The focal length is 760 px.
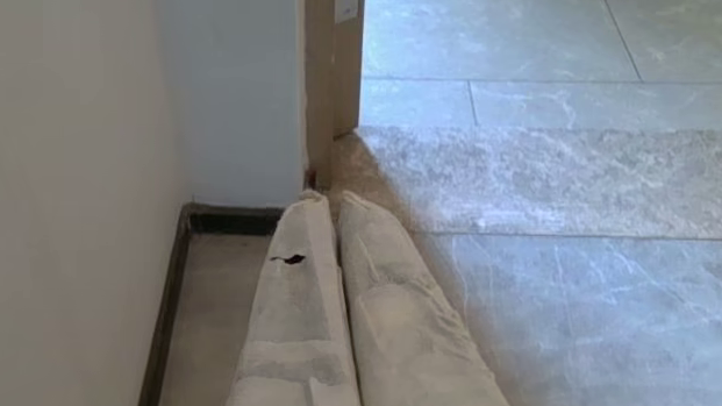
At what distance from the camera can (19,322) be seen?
48.6cm

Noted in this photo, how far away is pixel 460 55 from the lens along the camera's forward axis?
143.9 centimetres

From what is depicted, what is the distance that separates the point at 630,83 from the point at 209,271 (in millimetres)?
820

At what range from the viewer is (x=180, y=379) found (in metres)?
0.893

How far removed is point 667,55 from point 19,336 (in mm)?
1301

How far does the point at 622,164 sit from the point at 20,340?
3.231ft

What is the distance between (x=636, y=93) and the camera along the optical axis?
136.9cm

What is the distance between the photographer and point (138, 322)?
803mm

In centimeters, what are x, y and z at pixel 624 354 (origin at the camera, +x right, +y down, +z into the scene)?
(31.9, 18.7, 96.2)

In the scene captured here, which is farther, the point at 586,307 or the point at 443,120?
the point at 443,120

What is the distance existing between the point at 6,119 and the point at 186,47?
436 mm

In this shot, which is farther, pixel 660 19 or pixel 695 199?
pixel 660 19

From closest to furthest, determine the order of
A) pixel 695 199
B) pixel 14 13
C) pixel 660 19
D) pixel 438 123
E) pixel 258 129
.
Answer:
1. pixel 14 13
2. pixel 258 129
3. pixel 695 199
4. pixel 438 123
5. pixel 660 19

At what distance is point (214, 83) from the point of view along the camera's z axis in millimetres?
912

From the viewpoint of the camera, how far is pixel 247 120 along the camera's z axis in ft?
3.117

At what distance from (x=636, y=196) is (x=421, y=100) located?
1.240 ft

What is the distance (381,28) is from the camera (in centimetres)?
150.7

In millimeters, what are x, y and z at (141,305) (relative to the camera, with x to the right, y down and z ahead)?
(-246, 114, 814)

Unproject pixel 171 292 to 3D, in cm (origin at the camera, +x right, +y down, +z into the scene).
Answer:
(-24.6, 11.5, 95.0)

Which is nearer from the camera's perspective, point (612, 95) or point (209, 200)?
point (209, 200)

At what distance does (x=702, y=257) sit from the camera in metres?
1.089

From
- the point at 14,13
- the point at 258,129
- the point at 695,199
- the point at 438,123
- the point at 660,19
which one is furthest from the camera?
the point at 660,19

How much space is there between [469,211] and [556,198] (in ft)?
0.441
